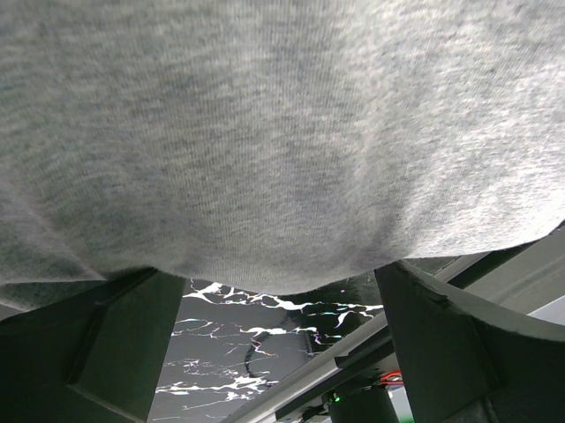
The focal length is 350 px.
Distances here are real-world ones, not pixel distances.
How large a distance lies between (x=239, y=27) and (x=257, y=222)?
0.152 feet

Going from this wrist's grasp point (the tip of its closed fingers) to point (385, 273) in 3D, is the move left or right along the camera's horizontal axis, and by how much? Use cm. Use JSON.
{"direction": "right", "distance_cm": 4.2}

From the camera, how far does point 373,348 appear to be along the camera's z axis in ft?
1.000

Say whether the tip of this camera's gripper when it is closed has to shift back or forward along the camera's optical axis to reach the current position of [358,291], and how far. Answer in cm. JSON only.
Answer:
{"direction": "forward", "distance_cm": 6.6}

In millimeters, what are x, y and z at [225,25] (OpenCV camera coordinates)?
(-10, -34, 61)

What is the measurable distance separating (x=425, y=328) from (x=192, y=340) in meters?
0.161

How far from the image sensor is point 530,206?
10.8 cm

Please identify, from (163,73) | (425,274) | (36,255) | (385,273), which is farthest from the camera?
(385,273)

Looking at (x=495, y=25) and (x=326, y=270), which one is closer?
(x=495, y=25)

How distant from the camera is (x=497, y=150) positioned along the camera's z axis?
0.306 feet

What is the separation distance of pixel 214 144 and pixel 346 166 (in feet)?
0.106

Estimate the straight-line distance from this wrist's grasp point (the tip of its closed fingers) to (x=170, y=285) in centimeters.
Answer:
4.6

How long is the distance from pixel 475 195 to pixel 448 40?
0.159 feet

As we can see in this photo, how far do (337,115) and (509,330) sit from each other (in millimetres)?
56

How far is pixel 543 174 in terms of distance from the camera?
0.100 m

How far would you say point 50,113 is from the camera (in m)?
0.069

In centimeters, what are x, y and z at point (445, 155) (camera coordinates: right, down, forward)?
(4.3, -1.6, 9.2)

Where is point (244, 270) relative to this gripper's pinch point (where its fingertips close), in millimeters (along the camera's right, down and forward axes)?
(-10, -3, -45)

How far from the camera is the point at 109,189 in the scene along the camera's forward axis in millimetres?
81

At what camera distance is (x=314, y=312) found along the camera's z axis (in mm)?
225

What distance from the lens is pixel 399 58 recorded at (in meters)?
0.072

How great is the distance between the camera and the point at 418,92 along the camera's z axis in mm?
79

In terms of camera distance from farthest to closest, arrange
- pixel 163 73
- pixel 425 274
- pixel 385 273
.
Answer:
pixel 385 273
pixel 425 274
pixel 163 73

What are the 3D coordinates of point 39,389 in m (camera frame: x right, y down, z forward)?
(-0.045, 0.032, 0.063)

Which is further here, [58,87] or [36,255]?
[36,255]

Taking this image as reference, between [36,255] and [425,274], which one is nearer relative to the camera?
[36,255]

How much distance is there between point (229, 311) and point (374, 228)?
12.3cm
